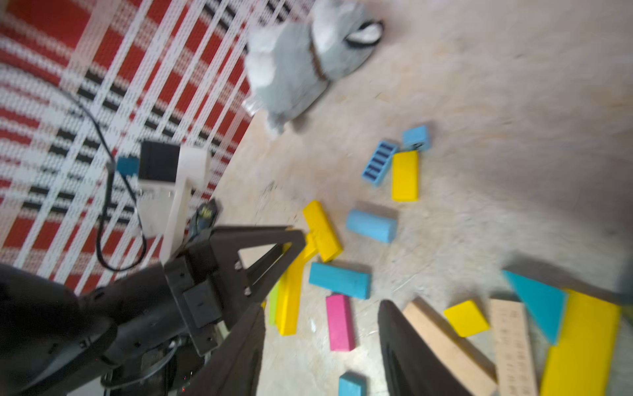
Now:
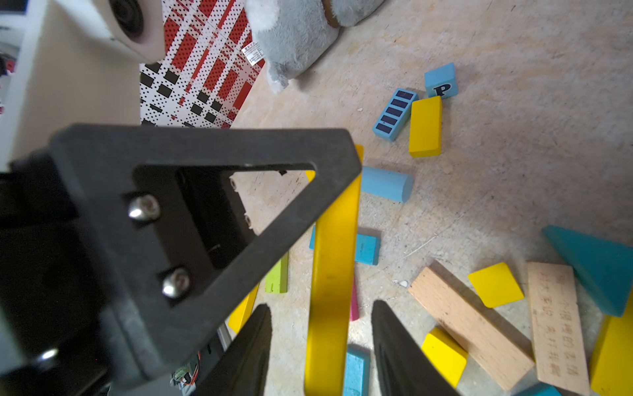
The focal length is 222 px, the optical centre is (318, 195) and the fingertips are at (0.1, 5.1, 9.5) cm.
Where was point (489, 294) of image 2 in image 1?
[461, 325]
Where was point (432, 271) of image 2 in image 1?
[414, 306]
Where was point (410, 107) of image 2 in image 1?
[391, 158]
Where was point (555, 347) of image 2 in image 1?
[512, 372]
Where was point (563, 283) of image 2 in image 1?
[516, 317]
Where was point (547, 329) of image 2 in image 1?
[506, 356]
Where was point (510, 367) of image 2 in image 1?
[479, 388]
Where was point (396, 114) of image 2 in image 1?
[380, 163]
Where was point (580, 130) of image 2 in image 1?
[526, 187]
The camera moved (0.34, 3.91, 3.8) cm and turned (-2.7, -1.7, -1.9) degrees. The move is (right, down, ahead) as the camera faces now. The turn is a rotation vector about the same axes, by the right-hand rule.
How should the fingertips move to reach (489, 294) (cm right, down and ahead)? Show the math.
Same point in image 1: (461, 325)
Lens distortion: small
With the camera's turn undone = (461, 325) rotated by (2.7, 1.7, 1.9) degrees = (462, 318)
Shift in x = 462 - 489 = -27 px
Pixels from centre = 462 - 318 = 144 px
Depth = (focal length × move right - pixels from centre × move ahead) / shift = (222 × 0.34 - 144 × 3.8) / (-27) = (75.48 - 547.2) / (-27) = -471.72 / (-27) = 17.5 cm
Right of the camera ≈ 13.5 cm
Down from the camera ≈ 7.3 cm
From the fingertips = (right, down, depth) - fingertips = (13.5, 7.3, 17.5) - (0.1, 5.1, 9.5) = (13.4, 2.2, 8.0) cm
Would closing now pinch that exact spot? no
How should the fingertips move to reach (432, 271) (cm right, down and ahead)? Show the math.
Same point in image 1: (414, 306)
Lens distortion: small, but non-square pixels can throw off triangulation
Estimated depth ≈ 20.7 cm
Right of the camera ≈ 10.6 cm
Down from the camera ≈ 6.7 cm
From the fingertips = (right, down, depth) - fingertips = (10.6, 6.7, 20.7) - (0.1, 5.1, 9.5) = (10.5, 1.6, 11.2) cm
Would closing now pinch that exact spot? no
